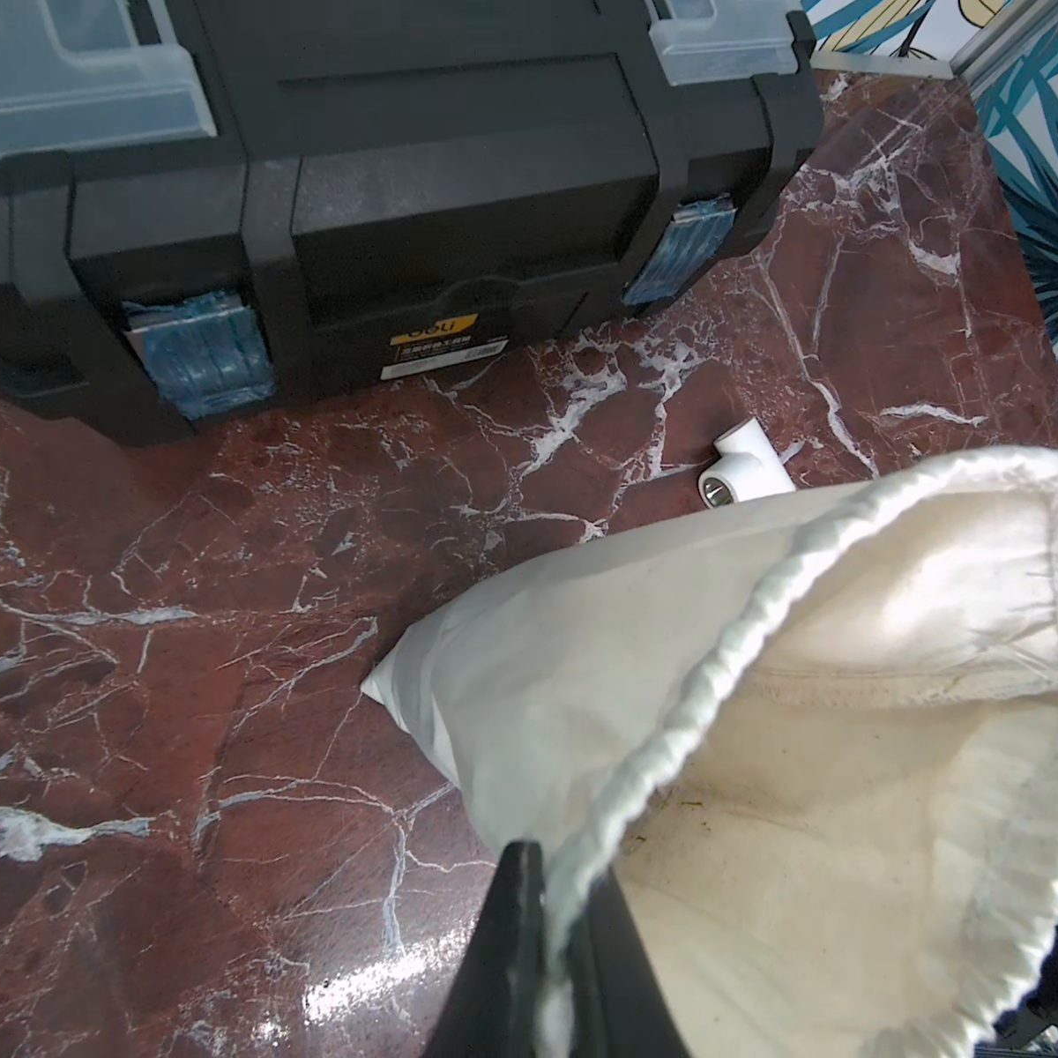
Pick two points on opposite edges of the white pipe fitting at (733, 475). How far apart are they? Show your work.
Real size ~ 6.0 cm
Edges: (701, 494), (775, 452)
Size in pixels = sqrt((775 - 701)**2 + (494 - 452)**2) = 85 px
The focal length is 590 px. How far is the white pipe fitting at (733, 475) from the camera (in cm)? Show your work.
Distance = focal length * real size / size in pixels = 590 * 6.0 / 85 = 41.6 cm
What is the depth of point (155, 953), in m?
0.30
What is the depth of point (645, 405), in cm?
45.0
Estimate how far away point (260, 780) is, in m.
0.33
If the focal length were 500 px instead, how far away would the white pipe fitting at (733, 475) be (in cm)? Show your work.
Distance = focal length * real size / size in pixels = 500 * 6.0 / 85 = 35.3 cm
